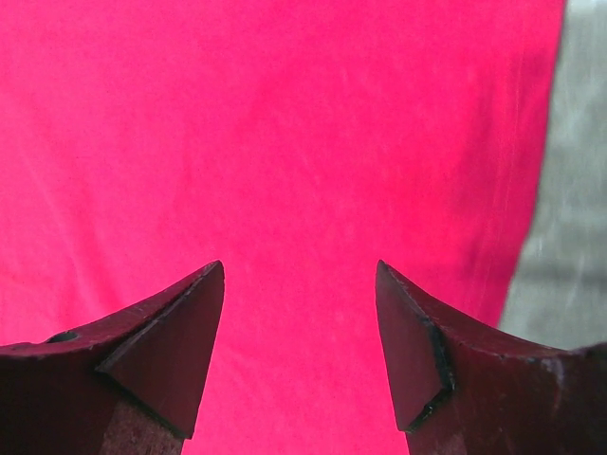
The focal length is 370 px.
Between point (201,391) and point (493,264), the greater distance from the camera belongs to point (493,264).
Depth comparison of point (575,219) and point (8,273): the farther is point (8,273).
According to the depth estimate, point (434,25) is 206 mm from the camera.
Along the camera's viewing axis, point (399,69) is 215 mm out.
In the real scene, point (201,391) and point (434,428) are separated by 77 mm, point to point.
